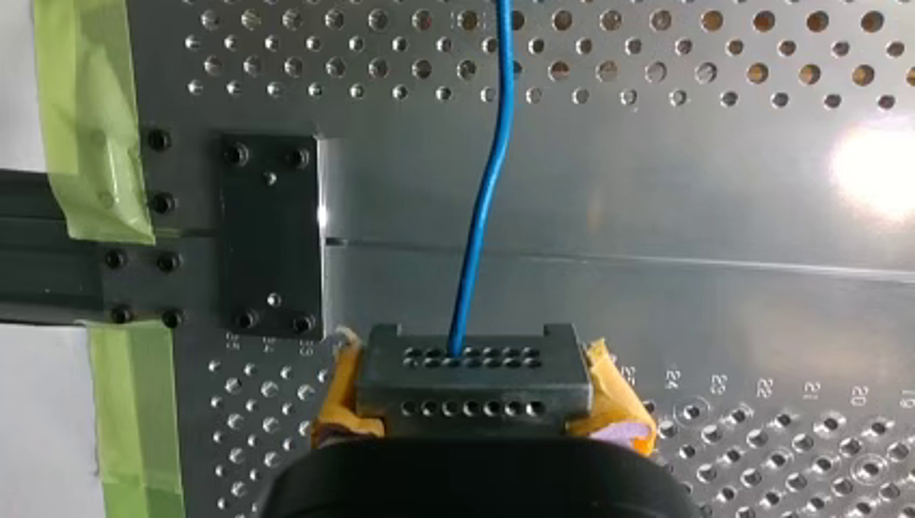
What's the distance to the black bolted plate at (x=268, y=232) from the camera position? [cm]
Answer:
31.5 cm
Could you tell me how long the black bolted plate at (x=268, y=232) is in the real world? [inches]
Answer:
3.9 in
